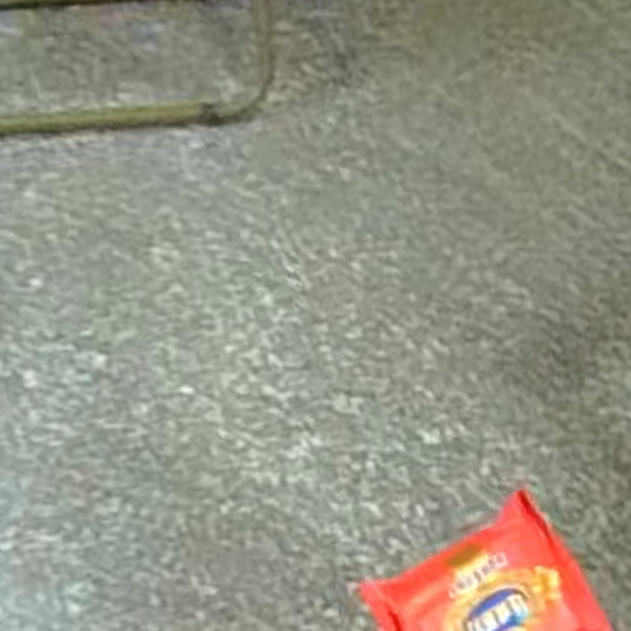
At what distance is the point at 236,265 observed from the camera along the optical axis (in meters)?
1.090

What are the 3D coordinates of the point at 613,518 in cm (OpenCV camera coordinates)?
(25.5, 17.4, 88.4)

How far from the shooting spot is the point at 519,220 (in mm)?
1106

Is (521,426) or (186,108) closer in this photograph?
(521,426)

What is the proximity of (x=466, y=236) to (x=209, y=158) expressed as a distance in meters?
0.300

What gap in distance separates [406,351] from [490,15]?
517 mm

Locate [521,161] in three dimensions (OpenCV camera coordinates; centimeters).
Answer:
(22.3, -16.7, 115.2)

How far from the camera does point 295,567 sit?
883 mm

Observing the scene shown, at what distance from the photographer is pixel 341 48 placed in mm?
1284

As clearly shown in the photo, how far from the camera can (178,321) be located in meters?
1.052

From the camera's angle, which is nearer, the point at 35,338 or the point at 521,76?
the point at 35,338

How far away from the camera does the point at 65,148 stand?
123.3 centimetres

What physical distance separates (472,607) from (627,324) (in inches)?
26.18

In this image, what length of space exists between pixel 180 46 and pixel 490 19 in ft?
1.233

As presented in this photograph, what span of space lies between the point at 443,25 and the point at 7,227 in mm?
563

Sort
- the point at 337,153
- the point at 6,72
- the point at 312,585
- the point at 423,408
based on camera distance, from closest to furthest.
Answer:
the point at 312,585 < the point at 423,408 < the point at 337,153 < the point at 6,72

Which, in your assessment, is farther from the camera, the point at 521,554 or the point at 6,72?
the point at 6,72

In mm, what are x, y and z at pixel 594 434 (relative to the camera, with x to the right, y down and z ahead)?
(251, 107, 932)

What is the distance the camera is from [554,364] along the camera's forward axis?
3.221 ft

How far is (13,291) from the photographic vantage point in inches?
43.12

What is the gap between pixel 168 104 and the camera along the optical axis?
126.4cm

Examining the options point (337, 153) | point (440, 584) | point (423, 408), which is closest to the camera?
point (440, 584)

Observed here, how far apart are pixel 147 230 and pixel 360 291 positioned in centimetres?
24.0
